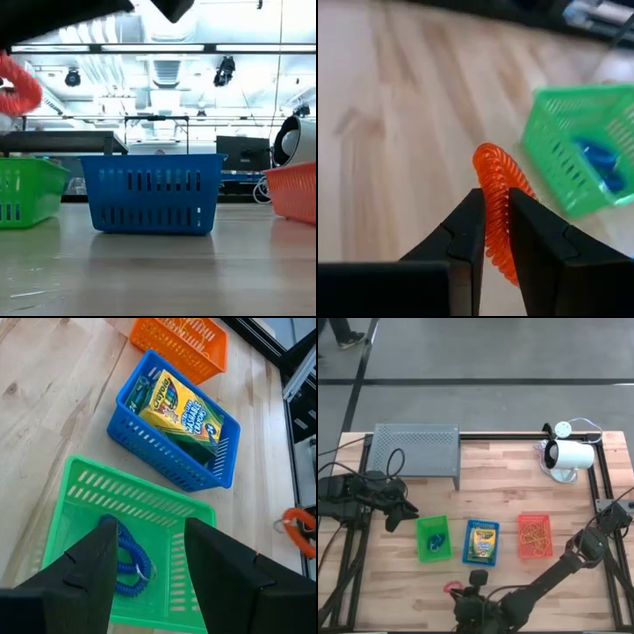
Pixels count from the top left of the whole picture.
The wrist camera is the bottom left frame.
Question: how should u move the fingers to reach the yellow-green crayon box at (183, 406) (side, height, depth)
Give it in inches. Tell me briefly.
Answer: 2.0 inches right, 0.9 inches up and 9.0 inches forward from the fingertips.

